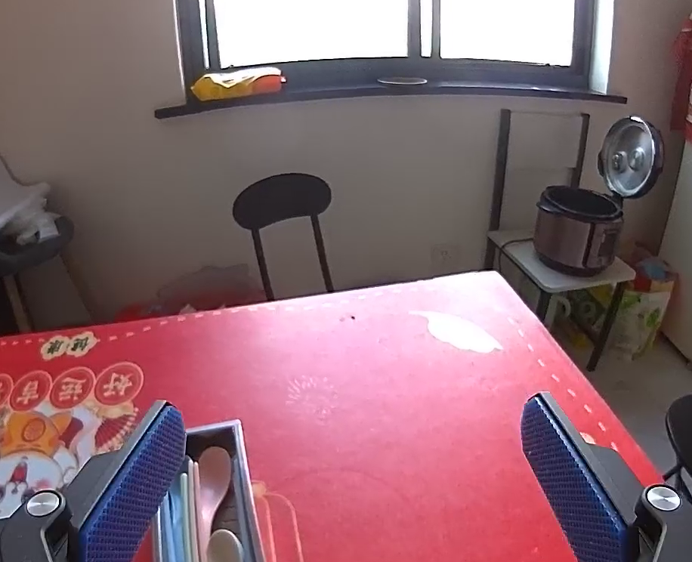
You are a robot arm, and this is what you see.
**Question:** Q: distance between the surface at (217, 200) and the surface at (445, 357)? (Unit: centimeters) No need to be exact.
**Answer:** 96

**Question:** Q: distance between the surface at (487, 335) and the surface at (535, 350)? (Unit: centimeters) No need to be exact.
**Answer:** 7

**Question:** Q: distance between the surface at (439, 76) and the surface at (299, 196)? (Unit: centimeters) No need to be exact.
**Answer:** 67

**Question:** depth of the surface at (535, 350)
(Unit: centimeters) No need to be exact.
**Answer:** 60

